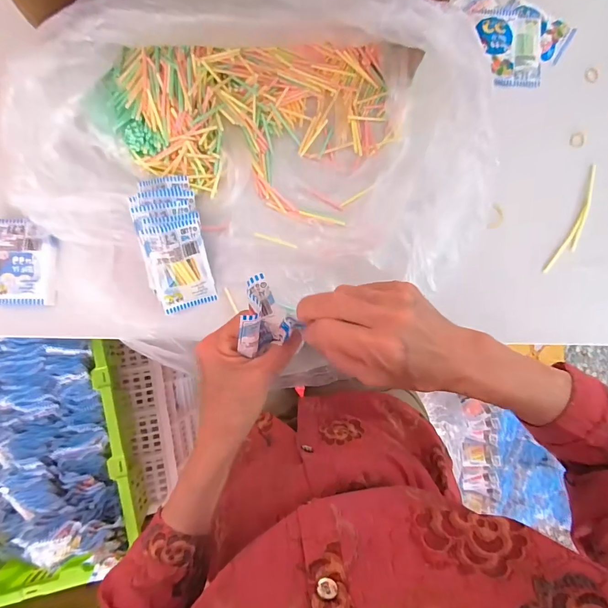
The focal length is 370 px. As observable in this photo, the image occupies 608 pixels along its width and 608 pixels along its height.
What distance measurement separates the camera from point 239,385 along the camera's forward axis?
0.299m

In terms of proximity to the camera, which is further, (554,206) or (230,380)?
(554,206)

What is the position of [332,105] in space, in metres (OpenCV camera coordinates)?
(0.038, -0.270, 0.505)

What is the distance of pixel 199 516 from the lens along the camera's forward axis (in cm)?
31.2

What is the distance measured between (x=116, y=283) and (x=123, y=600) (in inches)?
12.62

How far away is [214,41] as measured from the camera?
14.23 inches

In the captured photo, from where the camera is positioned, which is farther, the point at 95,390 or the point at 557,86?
the point at 95,390

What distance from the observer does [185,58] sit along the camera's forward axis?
1.462 feet

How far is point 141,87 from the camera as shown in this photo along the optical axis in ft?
1.456

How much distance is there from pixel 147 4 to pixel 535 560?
53.3cm

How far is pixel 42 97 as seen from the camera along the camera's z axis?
1.314 ft

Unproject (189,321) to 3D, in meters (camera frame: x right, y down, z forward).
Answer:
(-0.141, 0.022, 0.454)

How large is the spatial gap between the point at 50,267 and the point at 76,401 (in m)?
0.294

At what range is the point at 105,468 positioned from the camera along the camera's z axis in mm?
616

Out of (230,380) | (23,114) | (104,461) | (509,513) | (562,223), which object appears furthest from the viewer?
(509,513)

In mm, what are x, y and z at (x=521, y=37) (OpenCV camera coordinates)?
(312, -380, 533)

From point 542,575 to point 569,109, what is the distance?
1.942 feet

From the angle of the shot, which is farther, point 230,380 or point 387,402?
point 387,402

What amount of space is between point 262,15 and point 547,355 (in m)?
1.074

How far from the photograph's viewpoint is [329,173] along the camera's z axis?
0.490 meters

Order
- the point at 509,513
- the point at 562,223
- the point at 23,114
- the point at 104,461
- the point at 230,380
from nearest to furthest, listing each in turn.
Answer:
the point at 230,380
the point at 23,114
the point at 562,223
the point at 104,461
the point at 509,513

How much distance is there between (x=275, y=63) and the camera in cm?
47.8

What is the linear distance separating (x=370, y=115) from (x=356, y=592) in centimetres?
52.7
